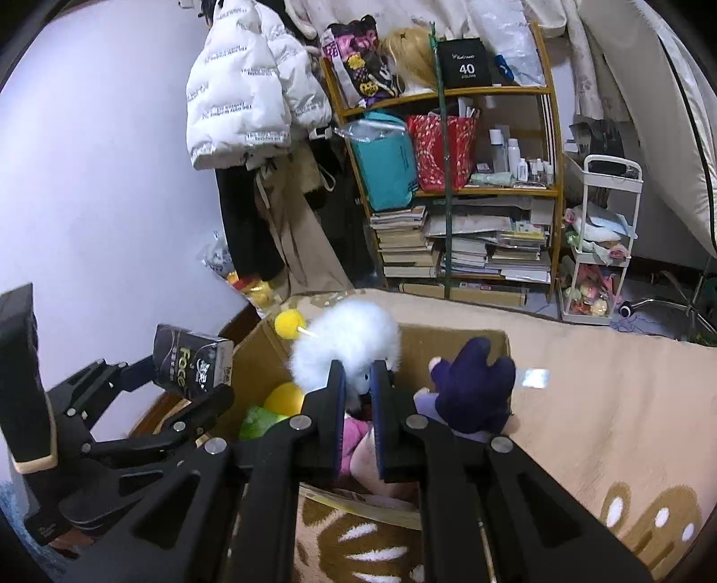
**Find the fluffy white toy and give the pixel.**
(343, 348)

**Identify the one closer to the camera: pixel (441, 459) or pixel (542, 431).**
pixel (441, 459)

